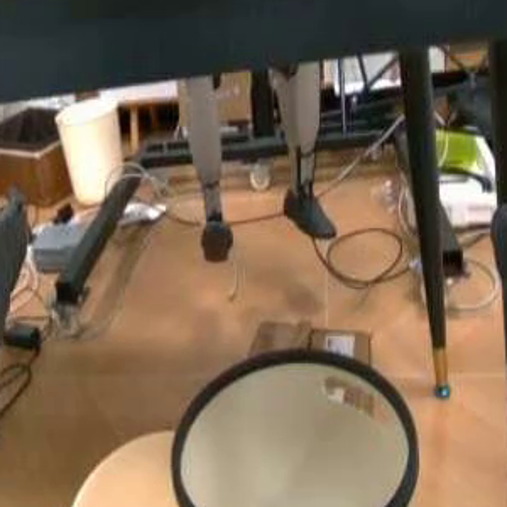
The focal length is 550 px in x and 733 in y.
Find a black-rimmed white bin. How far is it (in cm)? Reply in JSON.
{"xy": [294, 452], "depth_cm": 62.6}
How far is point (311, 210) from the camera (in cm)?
135.5
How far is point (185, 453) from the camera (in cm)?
51.9
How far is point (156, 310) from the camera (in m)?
1.532
